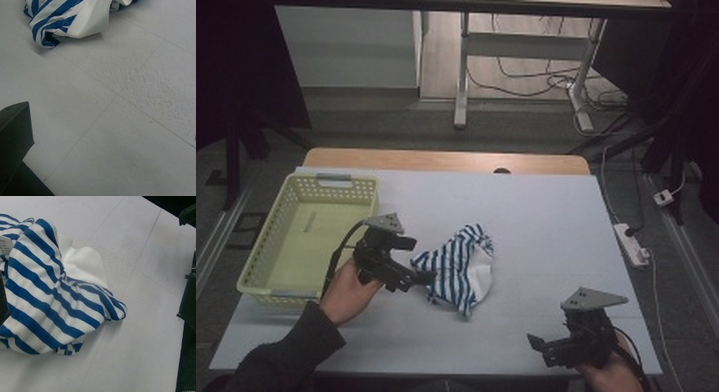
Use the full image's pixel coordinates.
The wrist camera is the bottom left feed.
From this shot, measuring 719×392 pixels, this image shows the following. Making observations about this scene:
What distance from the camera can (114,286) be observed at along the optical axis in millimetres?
274

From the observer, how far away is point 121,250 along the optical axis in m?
0.32

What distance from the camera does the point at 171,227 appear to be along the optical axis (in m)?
0.43

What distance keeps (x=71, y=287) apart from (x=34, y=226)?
76mm

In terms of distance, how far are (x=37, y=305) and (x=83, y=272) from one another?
3.76 inches

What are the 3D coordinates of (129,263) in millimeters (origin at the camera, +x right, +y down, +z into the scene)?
(54, -53, 313)

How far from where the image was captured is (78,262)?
0.766 feet

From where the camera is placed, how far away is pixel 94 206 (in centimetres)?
35.9

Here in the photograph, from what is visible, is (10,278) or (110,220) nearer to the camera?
(10,278)

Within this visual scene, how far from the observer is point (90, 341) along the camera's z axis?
0.21m

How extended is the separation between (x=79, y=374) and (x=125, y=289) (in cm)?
14.3

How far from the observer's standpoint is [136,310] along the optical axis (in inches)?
10.48

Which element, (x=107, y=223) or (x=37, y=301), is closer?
(x=37, y=301)

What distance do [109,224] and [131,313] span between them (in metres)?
0.19

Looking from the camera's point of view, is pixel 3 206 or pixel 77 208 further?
pixel 77 208

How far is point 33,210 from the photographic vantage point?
0.29 metres

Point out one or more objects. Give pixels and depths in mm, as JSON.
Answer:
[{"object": "striped cloth", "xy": [47, 289], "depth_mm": 169}]

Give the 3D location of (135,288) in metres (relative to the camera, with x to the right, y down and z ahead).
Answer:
(0.058, -0.008, 0.288)
